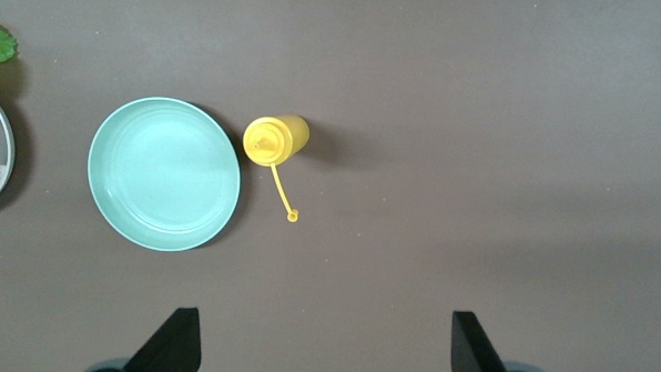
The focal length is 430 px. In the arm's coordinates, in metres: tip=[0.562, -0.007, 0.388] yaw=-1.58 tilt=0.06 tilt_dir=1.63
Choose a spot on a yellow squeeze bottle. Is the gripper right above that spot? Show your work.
Yellow squeeze bottle: pixel (272, 139)
Going straight down, the gripper lands at: (365, 174)
Error right in the image: about -0.082 m
Error up in the image: about 0.054 m
Image right, in the arm's axes = (cos(yaw), sin(yaw)) = (cos(-1.58), sin(-1.58)) = (-0.009, -1.000)
Image up, in the arm's axes = (-sin(yaw), cos(yaw)) = (1.000, -0.009)
Move = error right * image right + error up * image up = -0.082 * (-0.009, -1.000) + 0.054 * (1.000, -0.009) = (0.055, 0.082) m
Target = tip + move = (0.562, -0.007) + (0.055, 0.082) = (0.617, 0.075) m
Distance to move = sqrt(0.055^2 + 0.082^2) = 0.099 m
Lined up (within 0.02 m)? 0.099 >= 0.02, so no
